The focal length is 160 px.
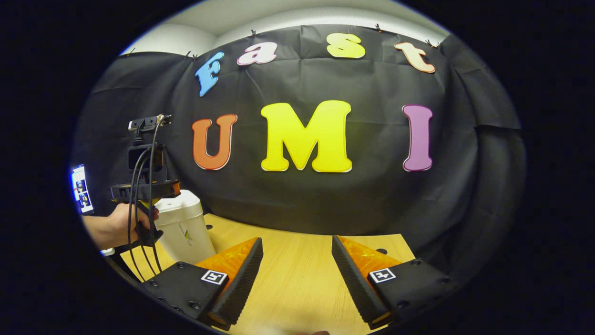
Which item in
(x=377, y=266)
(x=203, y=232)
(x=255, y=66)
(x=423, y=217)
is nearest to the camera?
(x=377, y=266)

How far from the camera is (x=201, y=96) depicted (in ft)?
2.171

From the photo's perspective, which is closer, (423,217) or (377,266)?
(377,266)

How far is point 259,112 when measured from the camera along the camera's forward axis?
0.597 m

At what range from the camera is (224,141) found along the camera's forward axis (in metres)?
0.641

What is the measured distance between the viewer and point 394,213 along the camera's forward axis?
21.18 inches

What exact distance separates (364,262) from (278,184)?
550 mm

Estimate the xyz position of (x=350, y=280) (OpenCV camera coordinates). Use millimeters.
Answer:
(38, 93, 77)

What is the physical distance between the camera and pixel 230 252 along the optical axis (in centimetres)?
10.7

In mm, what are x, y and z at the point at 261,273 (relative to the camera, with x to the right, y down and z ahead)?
(-127, 414, 398)

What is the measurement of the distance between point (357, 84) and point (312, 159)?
0.404 meters

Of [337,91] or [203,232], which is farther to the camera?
[337,91]

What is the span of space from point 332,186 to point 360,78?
53.3 cm

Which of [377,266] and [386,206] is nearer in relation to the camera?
[377,266]

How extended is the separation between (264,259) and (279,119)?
628 millimetres

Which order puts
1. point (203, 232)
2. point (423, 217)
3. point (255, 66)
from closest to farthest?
point (203, 232) < point (423, 217) < point (255, 66)

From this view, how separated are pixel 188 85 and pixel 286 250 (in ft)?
4.105

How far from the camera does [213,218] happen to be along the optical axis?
2.487ft

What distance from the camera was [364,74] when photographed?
1.651ft

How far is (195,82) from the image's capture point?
2.220ft

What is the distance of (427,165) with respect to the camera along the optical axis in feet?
1.453

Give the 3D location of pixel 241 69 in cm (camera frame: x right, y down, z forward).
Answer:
(-29.5, -58.2, 60.2)

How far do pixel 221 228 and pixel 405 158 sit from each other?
91.0cm
